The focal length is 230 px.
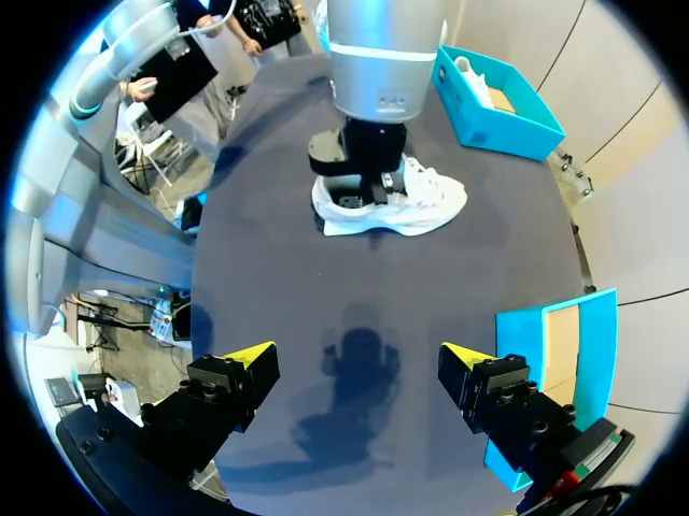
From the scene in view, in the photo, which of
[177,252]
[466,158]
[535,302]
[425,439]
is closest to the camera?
[425,439]

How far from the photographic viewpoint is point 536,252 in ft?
1.349

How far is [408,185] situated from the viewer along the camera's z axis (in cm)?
35.0

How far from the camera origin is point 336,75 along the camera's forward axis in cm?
15.6

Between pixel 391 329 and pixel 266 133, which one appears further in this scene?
pixel 266 133

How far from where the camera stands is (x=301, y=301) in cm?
39.9

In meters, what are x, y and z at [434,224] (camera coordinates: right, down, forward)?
(0.139, -0.075, 0.401)

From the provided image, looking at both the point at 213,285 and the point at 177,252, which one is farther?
the point at 177,252

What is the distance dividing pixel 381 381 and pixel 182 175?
84.29 inches

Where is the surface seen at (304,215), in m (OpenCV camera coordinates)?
(-0.110, -0.098, 0.436)

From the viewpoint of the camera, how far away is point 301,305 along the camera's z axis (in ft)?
1.304

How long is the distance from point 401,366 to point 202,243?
1.619 feet

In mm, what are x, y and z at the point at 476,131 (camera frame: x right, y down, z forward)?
(274, -312, 414)

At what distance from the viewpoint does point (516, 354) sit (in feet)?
0.992

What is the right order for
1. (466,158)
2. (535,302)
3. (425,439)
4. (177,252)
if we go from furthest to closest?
(177,252)
(466,158)
(535,302)
(425,439)

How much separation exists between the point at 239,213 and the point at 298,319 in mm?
268

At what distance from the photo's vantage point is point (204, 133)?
0.804 meters

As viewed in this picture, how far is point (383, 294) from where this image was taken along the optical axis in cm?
40.0

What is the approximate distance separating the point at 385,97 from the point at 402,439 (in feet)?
1.702

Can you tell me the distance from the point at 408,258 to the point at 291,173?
0.313 metres

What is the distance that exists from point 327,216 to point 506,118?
45.6 centimetres

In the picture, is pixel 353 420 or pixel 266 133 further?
pixel 266 133

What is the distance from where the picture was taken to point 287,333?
38.6 cm
